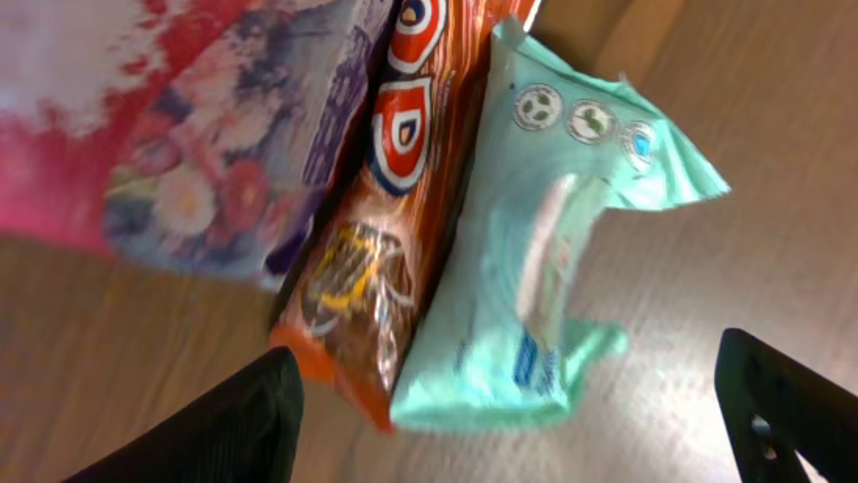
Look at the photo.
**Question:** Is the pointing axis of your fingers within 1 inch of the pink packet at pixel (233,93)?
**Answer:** nope

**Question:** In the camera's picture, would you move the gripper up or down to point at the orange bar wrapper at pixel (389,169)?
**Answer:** up

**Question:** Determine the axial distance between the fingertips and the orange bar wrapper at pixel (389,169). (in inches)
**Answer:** 2.3 inches

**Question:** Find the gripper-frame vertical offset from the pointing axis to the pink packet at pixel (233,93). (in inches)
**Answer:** up: 1.9 inches

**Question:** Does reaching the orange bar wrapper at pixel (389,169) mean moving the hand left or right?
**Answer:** left

